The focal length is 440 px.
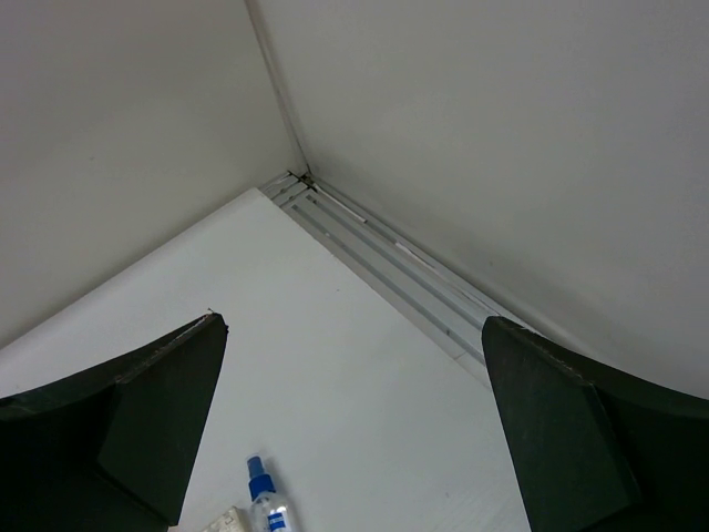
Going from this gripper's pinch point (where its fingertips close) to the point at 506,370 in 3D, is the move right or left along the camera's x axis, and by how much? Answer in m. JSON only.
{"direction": "right", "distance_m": 0.045}

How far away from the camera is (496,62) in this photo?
0.352 meters

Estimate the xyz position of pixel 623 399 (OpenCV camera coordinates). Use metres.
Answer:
(0.047, 0.023, 0.075)

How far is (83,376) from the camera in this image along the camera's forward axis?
9.2 centimetres

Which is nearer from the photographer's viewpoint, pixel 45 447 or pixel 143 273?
pixel 45 447

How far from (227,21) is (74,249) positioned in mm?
388

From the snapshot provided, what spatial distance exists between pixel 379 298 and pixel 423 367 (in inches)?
4.24

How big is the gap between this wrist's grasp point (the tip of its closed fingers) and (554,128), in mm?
288

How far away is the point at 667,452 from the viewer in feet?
0.200

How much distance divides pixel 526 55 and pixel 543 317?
306 millimetres

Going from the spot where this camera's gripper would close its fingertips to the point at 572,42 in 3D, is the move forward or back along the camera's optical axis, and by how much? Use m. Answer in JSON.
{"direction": "forward", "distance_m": 0.145}

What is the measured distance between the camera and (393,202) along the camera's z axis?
63.5 cm

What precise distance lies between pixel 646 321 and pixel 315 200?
1.611 feet

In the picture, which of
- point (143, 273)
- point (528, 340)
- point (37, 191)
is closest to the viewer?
point (528, 340)

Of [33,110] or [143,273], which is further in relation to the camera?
[143,273]

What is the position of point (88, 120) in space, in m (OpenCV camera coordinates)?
(-0.334, -0.183, 0.549)

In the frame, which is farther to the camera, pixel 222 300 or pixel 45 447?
pixel 222 300

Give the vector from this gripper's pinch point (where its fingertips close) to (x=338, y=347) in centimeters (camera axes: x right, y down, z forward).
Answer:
(-1.4, 7.6, 35.9)

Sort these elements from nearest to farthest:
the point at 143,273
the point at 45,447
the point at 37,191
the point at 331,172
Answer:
the point at 45,447 → the point at 37,191 → the point at 143,273 → the point at 331,172

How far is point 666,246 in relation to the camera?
13.18 inches

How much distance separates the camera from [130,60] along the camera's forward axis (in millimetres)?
543

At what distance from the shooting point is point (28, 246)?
0.584 meters

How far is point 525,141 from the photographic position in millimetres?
379

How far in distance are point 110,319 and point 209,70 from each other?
0.381m

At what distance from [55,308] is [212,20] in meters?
0.476

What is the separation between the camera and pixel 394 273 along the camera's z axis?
583 mm

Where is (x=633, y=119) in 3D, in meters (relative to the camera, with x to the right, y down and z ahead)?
(0.193, -0.099, 0.295)
